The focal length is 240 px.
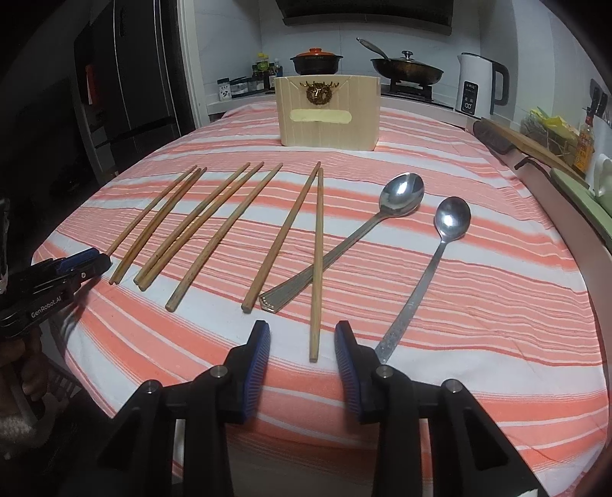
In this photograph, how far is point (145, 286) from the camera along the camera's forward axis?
6.12 inches

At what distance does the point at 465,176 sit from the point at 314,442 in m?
0.363

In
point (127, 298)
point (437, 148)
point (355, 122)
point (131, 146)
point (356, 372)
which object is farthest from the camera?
point (131, 146)

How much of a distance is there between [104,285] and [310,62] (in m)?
1.098

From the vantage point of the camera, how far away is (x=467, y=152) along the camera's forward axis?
1.108 ft

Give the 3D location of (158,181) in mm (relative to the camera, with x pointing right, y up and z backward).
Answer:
(-241, 139, -323)

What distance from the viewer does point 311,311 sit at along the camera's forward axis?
0.451 feet

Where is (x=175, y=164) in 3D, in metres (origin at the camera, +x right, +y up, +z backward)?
(-0.240, 0.191, -0.371)

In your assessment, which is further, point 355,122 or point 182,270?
point 355,122

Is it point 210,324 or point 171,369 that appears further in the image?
point 210,324

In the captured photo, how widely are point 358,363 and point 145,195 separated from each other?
1.185 ft

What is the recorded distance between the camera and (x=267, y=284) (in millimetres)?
155

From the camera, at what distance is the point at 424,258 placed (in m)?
0.163

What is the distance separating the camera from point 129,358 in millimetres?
112

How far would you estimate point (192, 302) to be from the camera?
145 millimetres

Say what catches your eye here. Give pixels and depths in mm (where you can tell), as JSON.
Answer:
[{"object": "larger spoon", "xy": [397, 198], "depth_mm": 201}, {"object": "chopstick", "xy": [316, 263], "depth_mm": 165}, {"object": "white kettle", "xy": [480, 84]}, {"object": "smaller spoon", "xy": [451, 221], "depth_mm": 174}]

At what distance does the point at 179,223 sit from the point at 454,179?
349 millimetres

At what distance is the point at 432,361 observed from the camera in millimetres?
105
